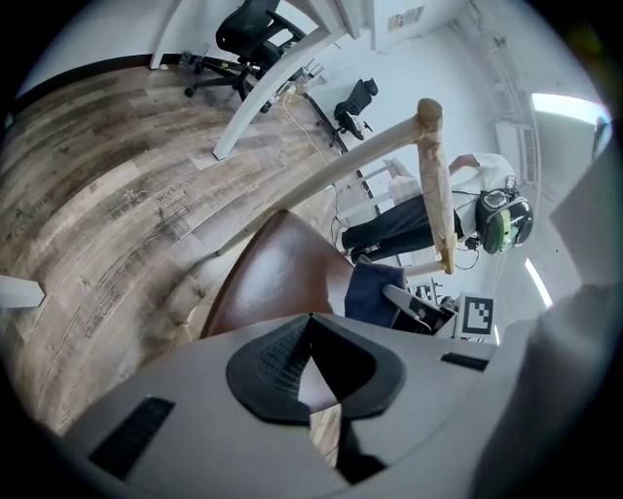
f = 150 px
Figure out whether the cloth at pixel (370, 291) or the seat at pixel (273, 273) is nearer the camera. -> seat
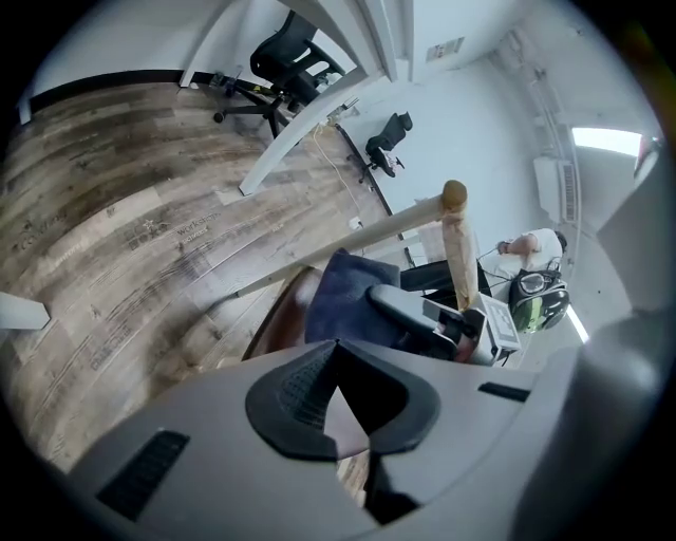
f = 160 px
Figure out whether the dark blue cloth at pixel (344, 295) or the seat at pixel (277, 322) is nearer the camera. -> dark blue cloth
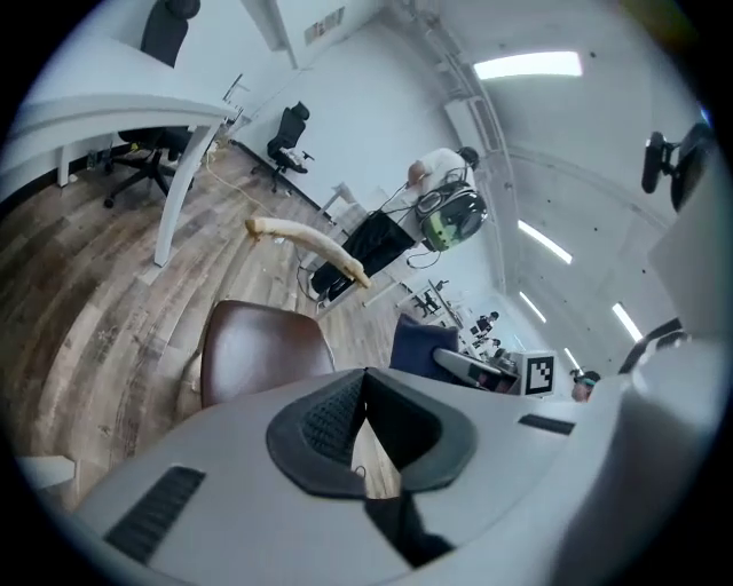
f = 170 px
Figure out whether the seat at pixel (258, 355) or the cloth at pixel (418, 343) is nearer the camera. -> cloth
